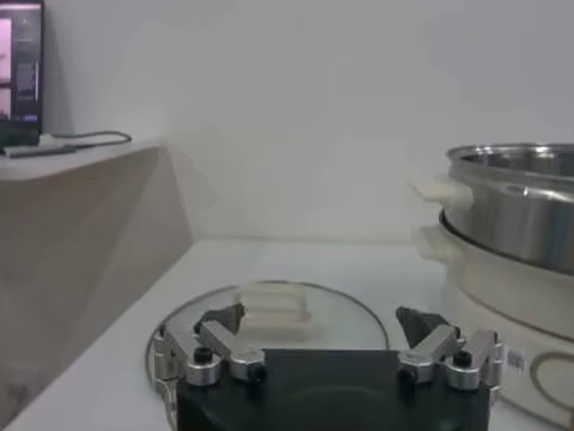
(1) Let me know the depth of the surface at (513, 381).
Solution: 34.7 cm
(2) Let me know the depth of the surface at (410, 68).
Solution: 67.8 cm
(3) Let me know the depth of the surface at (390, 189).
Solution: 72.7 cm
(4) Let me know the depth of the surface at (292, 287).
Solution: 45.0 cm
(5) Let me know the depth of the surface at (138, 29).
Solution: 74.9 cm
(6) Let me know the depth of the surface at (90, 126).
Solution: 80.6 cm
